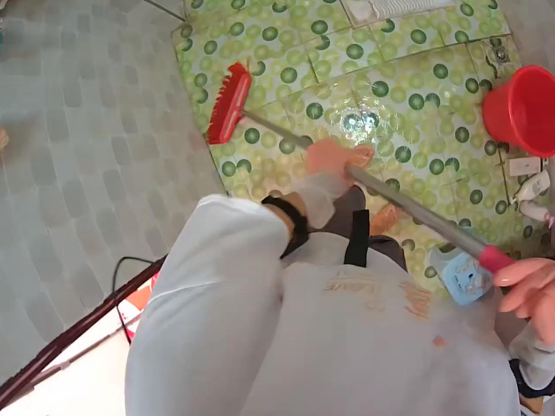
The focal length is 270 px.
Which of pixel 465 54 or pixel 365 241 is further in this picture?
pixel 465 54

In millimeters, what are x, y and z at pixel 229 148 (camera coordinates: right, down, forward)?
(-236, -281, 1256)

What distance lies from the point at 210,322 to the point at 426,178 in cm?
116.8

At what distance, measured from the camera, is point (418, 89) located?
0.959 m

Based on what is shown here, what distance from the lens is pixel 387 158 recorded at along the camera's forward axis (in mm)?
1085

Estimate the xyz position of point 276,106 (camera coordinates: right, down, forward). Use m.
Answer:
(-0.012, -0.447, 1.128)

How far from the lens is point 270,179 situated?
48.43 inches

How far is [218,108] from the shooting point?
1.176 m

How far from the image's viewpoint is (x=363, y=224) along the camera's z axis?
0.460 metres

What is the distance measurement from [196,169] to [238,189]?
234 millimetres

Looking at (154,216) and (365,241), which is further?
(154,216)

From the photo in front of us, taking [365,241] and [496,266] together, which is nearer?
[496,266]

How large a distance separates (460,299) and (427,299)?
1072 millimetres

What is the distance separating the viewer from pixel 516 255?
999 millimetres

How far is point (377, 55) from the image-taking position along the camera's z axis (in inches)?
37.69

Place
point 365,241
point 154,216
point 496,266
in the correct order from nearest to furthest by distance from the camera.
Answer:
point 496,266, point 365,241, point 154,216

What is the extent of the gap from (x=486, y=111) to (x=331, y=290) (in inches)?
48.57

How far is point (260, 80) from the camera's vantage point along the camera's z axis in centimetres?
110.1

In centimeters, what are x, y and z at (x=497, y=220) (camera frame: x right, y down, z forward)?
(106.5, 8.4, 98.9)

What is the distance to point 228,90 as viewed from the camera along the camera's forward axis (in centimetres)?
114.8

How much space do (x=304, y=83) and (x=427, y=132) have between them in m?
0.586

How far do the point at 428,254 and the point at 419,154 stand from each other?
486mm

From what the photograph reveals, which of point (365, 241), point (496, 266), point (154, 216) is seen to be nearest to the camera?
point (496, 266)
